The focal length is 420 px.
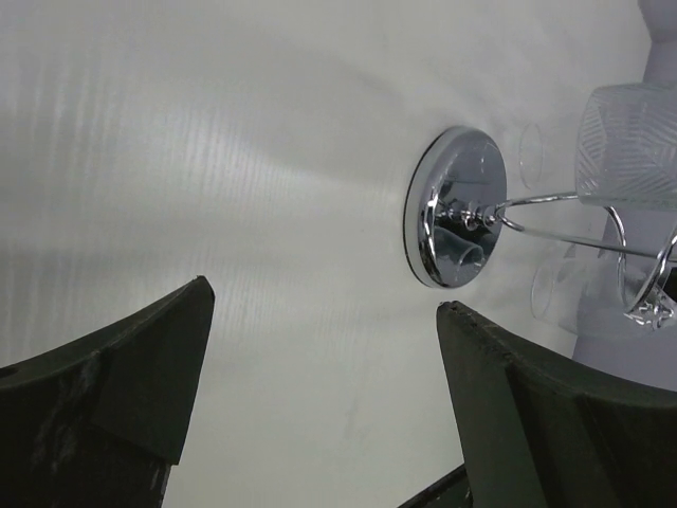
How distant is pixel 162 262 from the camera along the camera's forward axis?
0.209 metres

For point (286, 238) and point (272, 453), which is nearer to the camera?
point (286, 238)

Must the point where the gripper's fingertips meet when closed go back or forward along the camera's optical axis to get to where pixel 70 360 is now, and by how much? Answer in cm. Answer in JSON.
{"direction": "back", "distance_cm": 6.1}

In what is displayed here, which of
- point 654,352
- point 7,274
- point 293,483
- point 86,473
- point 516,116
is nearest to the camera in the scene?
point 86,473

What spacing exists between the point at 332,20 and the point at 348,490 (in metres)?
0.372

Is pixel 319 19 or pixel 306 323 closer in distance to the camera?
pixel 319 19

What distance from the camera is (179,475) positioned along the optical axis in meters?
0.242

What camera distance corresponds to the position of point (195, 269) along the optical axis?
0.729 feet

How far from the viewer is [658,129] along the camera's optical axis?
7.84 inches

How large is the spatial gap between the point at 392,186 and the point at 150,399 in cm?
24.9

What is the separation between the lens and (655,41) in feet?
2.494

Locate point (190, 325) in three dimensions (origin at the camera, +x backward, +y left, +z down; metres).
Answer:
(-0.140, 0.051, 0.022)

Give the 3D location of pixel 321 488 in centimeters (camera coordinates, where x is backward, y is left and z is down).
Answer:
(-34.0, 1.7, 18.9)

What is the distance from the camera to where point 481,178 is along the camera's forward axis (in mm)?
373

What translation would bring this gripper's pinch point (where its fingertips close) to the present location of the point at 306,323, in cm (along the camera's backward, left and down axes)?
(-13.9, 1.8, 2.6)

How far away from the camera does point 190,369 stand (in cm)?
13.9

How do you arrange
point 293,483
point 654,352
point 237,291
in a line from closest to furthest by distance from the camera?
point 237,291, point 293,483, point 654,352

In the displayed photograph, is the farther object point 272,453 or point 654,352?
point 654,352

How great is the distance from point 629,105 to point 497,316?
1.137 ft

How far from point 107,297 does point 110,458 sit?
120 mm

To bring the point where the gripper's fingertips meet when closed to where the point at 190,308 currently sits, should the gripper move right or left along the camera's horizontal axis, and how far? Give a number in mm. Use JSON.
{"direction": "left", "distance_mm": 46}

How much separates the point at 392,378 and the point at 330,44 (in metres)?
0.278

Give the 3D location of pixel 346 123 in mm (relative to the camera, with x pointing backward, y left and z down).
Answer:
(-276, -3, -90)

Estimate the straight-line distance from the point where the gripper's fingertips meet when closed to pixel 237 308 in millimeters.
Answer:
112

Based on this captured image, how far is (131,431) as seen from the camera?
0.330ft

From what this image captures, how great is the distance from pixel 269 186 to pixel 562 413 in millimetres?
208

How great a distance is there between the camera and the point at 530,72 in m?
0.446
